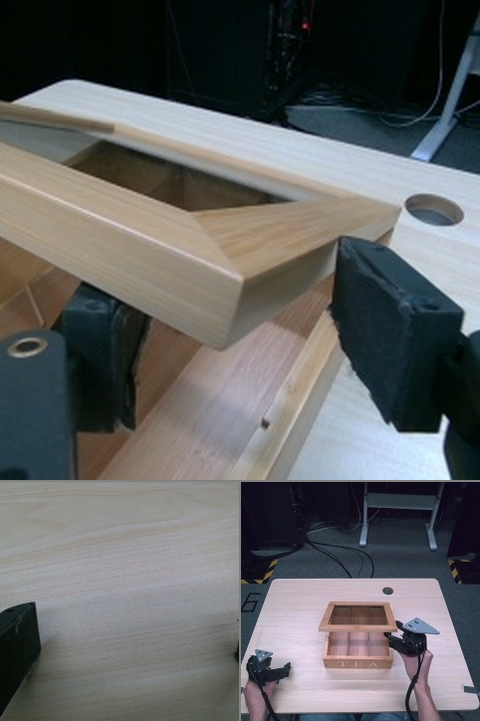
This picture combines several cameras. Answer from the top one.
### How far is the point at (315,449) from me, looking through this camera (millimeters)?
236 millimeters

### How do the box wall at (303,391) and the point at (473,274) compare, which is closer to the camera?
the box wall at (303,391)

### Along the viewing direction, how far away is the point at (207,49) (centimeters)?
163.1 centimeters

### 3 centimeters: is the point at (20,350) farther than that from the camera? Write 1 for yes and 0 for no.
1

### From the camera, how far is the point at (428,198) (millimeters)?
427 millimeters

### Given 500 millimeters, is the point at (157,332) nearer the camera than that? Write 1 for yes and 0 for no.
1

